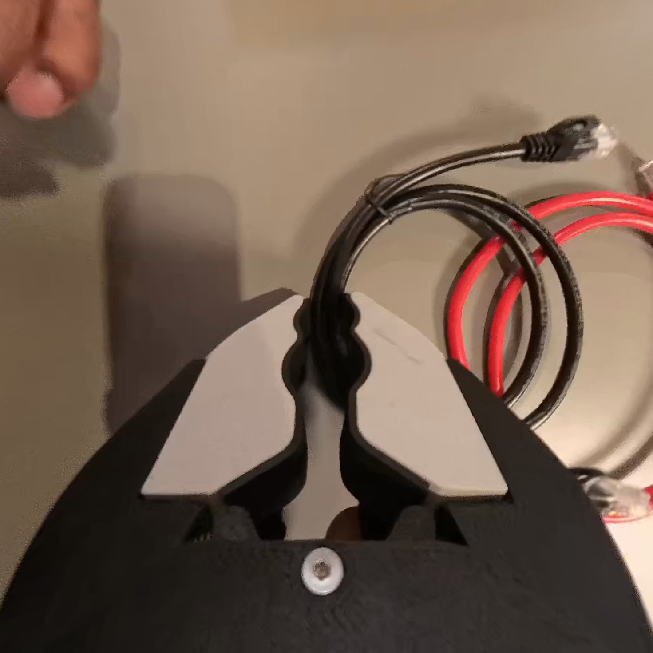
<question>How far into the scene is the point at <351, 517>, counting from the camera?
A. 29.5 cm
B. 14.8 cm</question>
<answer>B</answer>
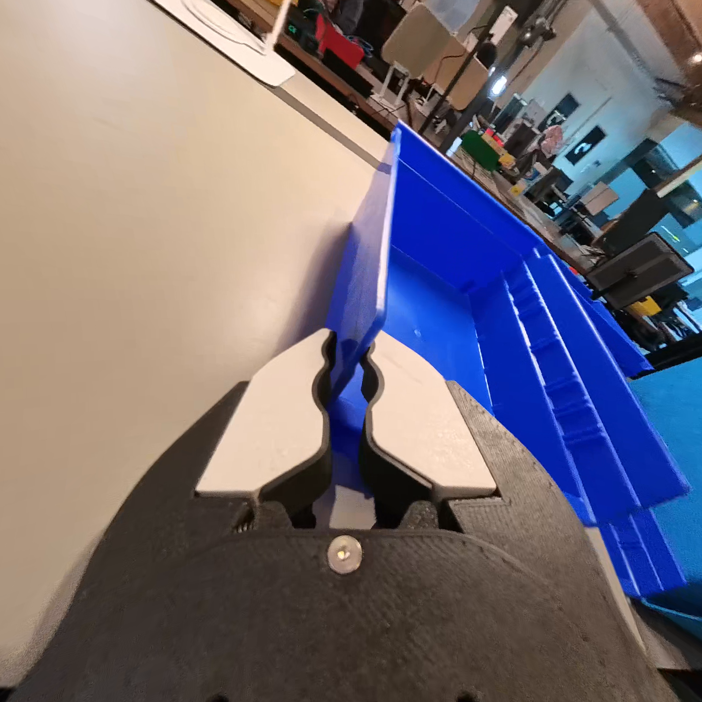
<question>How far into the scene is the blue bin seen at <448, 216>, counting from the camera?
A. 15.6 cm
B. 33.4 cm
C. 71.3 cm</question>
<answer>B</answer>
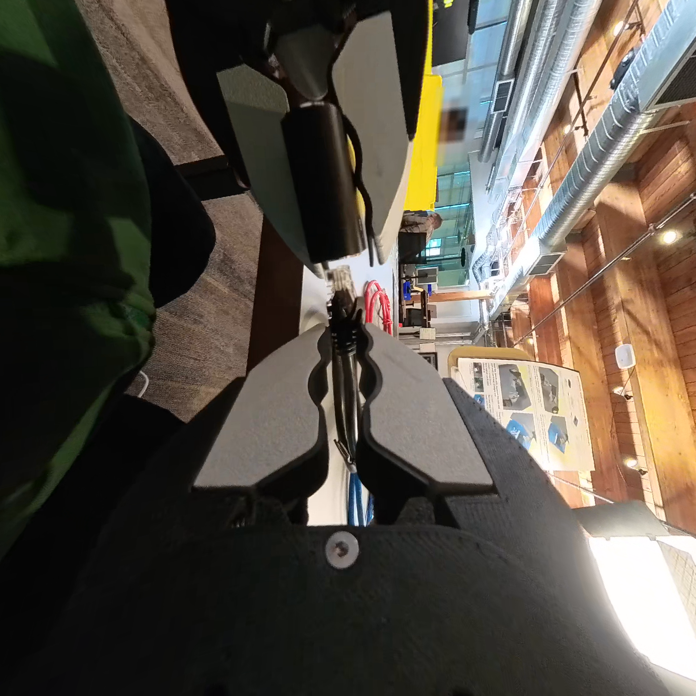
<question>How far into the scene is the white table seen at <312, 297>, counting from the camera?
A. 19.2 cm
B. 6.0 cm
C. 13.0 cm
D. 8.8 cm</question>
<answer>A</answer>
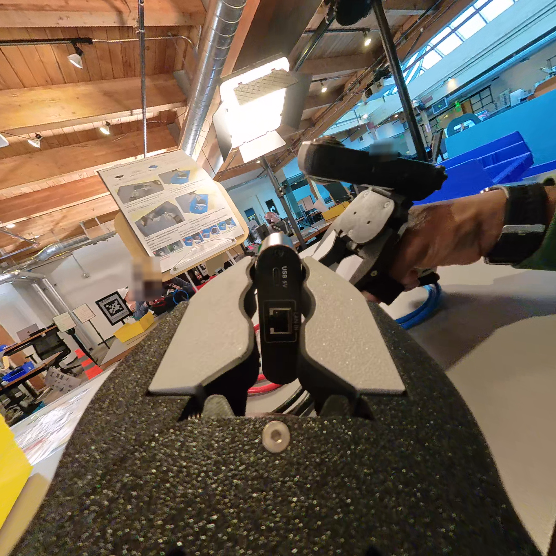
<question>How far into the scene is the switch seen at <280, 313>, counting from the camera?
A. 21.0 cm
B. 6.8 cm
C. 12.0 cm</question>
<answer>C</answer>
